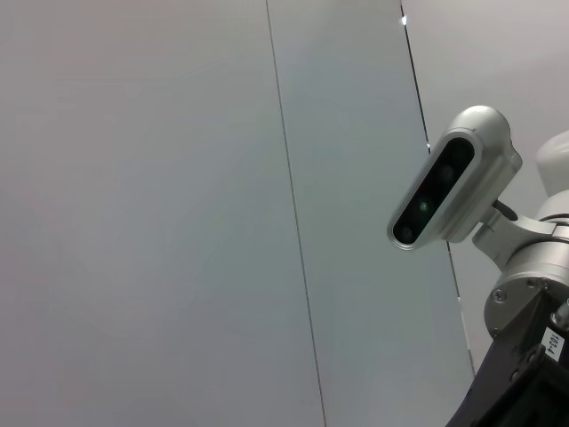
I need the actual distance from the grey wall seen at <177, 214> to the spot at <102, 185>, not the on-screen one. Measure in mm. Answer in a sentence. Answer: I'd say 80 mm.
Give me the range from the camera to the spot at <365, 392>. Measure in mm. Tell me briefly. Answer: 673 mm from the camera.
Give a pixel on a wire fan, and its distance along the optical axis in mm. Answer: I can't spot any wire fan.
